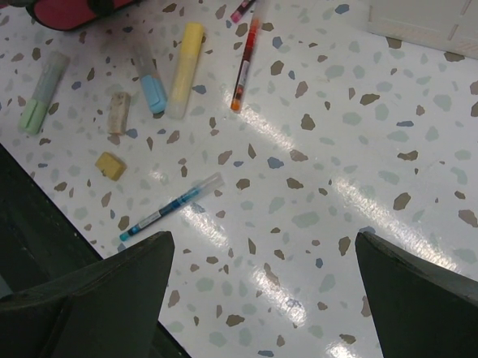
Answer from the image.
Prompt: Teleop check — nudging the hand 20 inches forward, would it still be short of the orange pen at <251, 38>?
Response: No.

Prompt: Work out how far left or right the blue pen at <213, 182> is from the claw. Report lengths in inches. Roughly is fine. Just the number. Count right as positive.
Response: -2

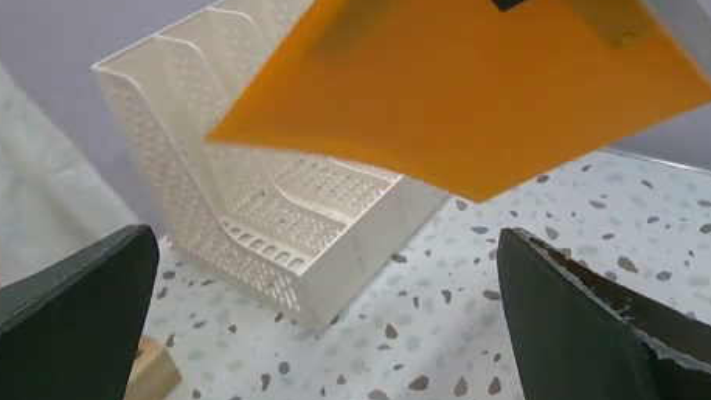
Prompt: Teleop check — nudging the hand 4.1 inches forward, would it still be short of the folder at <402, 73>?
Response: Yes.

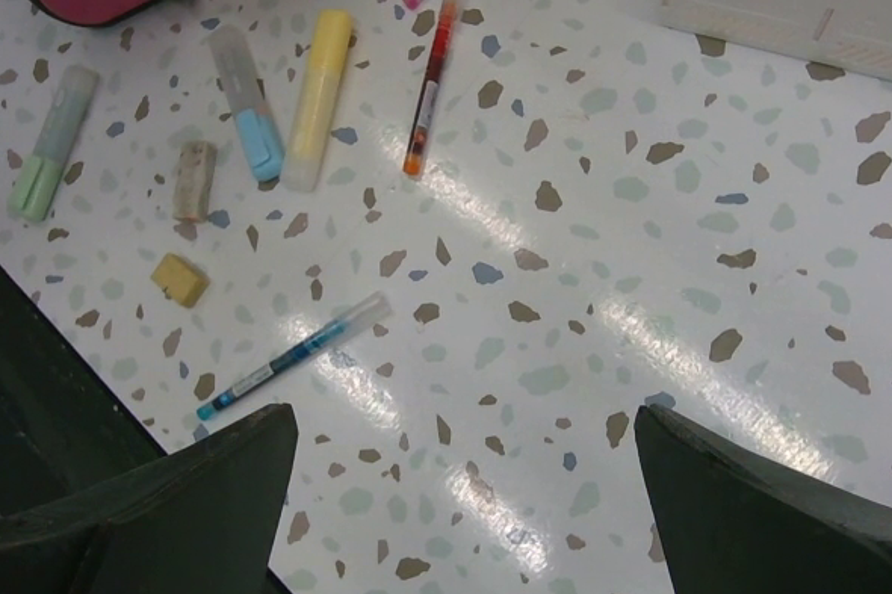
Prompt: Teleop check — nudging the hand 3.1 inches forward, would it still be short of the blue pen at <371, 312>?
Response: Yes.

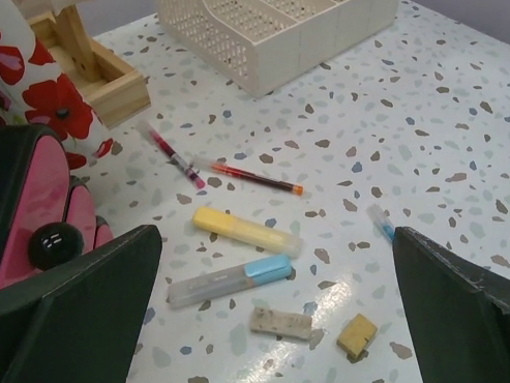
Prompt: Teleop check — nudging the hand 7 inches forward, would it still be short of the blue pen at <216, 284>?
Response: No.

